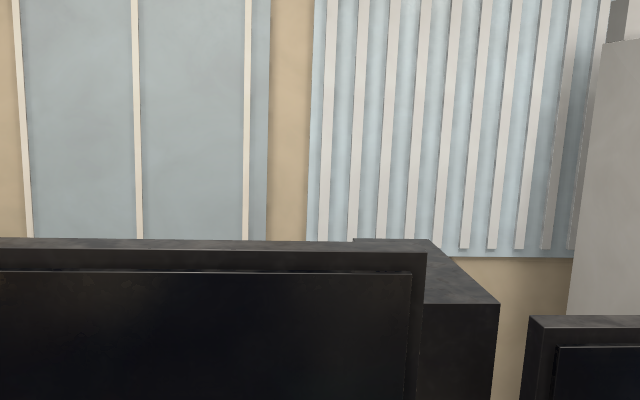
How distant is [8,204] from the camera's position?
2.485 m

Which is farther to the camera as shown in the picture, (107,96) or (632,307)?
(107,96)

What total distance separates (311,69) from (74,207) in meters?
1.291

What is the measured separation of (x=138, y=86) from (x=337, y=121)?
92.8 centimetres

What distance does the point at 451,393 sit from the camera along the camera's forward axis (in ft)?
3.509

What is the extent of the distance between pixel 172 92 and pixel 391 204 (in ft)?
3.851

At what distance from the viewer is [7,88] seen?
238.8 centimetres

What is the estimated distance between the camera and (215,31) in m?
2.403

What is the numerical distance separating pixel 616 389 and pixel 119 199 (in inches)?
85.79

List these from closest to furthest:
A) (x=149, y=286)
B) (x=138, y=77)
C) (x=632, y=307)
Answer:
(x=149, y=286) → (x=632, y=307) → (x=138, y=77)

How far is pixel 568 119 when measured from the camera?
2.644 meters

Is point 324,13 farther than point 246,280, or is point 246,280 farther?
point 324,13

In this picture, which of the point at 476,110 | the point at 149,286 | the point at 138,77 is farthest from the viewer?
the point at 476,110

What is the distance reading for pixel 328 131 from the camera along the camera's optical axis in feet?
8.250

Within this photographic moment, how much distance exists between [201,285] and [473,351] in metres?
0.588

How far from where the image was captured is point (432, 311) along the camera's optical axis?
3.383ft

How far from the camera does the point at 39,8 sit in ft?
7.595

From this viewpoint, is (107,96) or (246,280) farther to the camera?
(107,96)

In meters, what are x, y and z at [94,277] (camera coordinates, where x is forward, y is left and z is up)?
(0.744, 0.317, -0.109)

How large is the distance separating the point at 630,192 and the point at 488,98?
793 mm

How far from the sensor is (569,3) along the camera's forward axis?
252.8 cm

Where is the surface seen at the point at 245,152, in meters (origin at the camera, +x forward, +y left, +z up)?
(2.511, 0.353, 0.225)

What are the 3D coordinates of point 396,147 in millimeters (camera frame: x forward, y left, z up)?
(2587, -373, 256)
